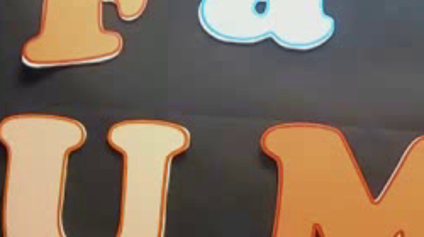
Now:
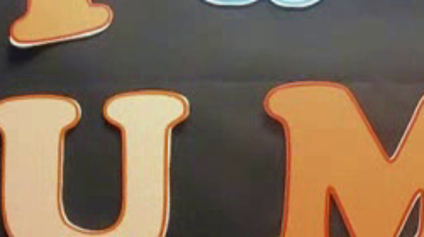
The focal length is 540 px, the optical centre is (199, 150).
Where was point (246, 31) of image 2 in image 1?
[249, 68]
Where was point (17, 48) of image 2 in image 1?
[29, 67]
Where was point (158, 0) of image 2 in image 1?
[167, 32]
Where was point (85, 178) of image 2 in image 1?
[86, 198]
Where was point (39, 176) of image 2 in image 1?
[42, 193]
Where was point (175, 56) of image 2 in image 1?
[179, 88]
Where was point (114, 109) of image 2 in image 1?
[118, 134]
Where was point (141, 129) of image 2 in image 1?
[143, 156]
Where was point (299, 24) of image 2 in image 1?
[299, 65]
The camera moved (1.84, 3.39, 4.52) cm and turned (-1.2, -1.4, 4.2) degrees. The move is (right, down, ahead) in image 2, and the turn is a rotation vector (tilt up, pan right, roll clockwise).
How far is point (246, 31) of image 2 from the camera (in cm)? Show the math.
Match in image 1: (249, 68)
Lens distortion: too large to triangulate
Depth by eye: about 80.0 cm
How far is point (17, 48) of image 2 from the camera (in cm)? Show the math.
Match in image 1: (29, 67)
Lens distortion: too large to triangulate
Depth by eye: about 84.0 cm
